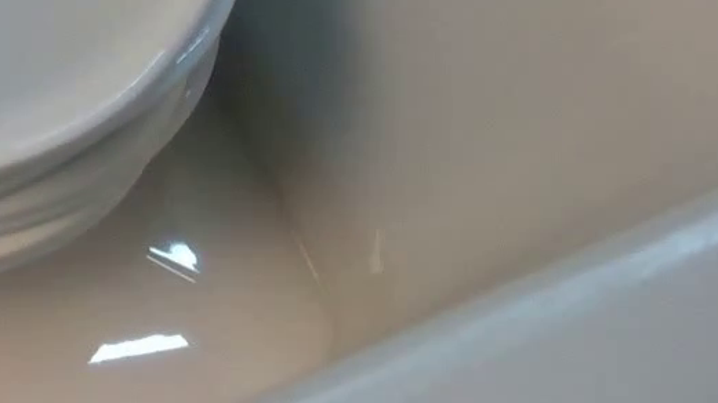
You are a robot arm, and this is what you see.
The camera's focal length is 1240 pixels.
[request] Which of the surface at (503, 396) and the surface at (292, 265) is at the front, depth-wise?
[reply] The surface at (503, 396).
[request] Give me the depth of the surface at (391, 142). Answer in mm.
[reply] 232mm.
[request] Depth reading at the surface at (548, 392) (mm)?
[reply] 109mm.
[request] Does the surface at (414, 97) fall at a range of less than 130mm from the camera? Yes or no?
[reply] No.
[request] Check: the surface at (14, 206) nearer than 400mm to camera? Yes or no?
[reply] Yes.
[request] does the camera sit more than 90mm from the surface at (495, 25)
Yes or no?
[reply] Yes.
